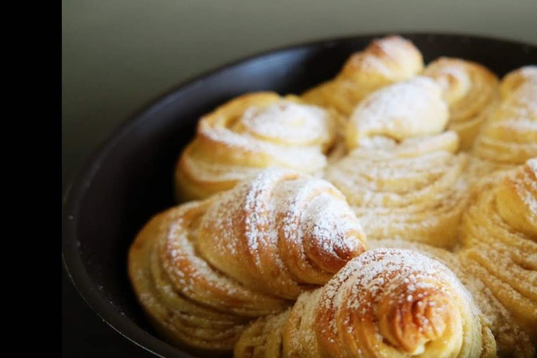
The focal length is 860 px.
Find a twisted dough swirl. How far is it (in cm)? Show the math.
Position in the image: (374, 329)
Opposite edges: (237, 346), (479, 317)
Size in the image = √((479 - 237)² + (346 - 317)²) = 244 px
Physical size ≈ 9.4 cm
Distance = focal length × physical size / size in the image = 860 × 9.4 / 244 = 33.1 cm
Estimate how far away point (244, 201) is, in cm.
39.5
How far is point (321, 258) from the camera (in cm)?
37.4
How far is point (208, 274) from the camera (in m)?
0.394
